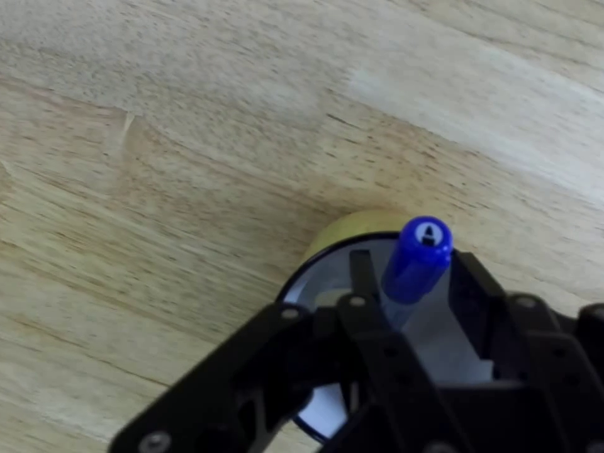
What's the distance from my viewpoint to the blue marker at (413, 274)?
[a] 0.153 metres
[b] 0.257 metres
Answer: a
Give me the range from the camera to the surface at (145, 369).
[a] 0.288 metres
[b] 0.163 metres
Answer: a
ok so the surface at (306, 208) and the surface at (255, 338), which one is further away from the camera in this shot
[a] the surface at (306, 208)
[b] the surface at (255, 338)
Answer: a
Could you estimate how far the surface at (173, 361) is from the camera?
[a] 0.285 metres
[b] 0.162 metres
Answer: a
